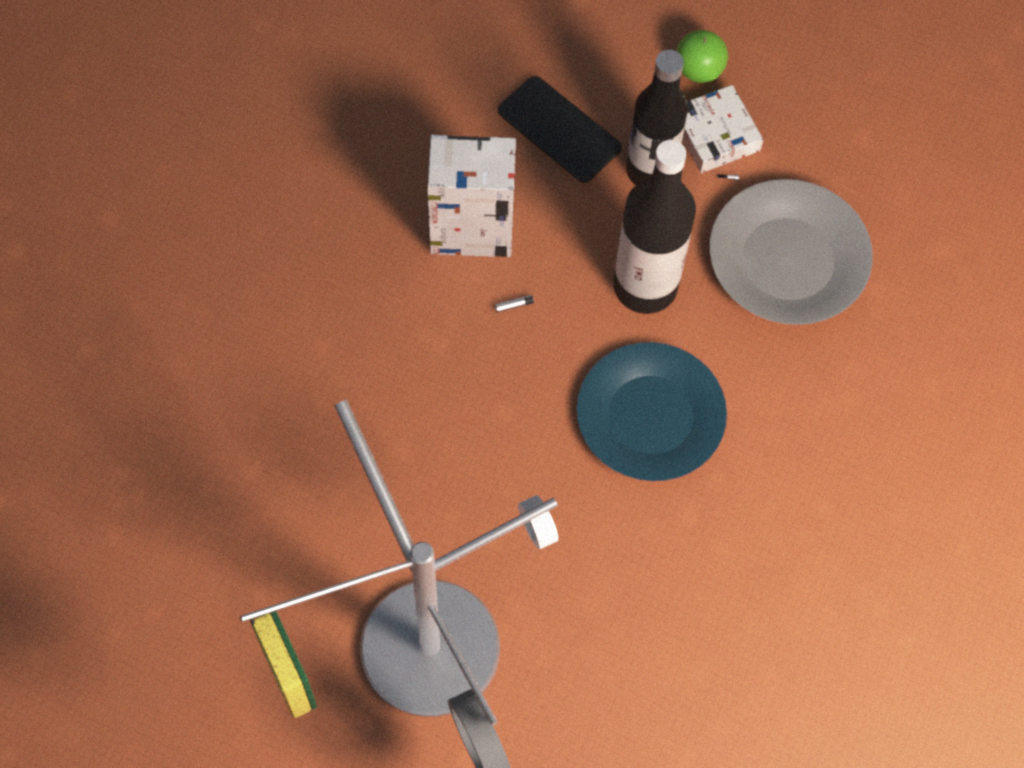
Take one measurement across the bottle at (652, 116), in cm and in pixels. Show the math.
Real span ≈ 5.7 cm
Endpoints: (634, 114), (685, 122)
Span in the image = √((685 - 634)² + (122 - 114)²) = 52 px
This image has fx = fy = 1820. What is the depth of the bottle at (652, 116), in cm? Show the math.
Depth = focal length · real span / span in the image = 1820 · 5.7 / 52 = 199.5 cm
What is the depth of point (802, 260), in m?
2.13
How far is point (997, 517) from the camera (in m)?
2.01
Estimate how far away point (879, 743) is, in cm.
191.1
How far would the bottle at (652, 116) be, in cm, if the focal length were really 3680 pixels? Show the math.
Depth = focal length · real span / span in the image = 3680 · 5.7 / 52 = 403.4 cm
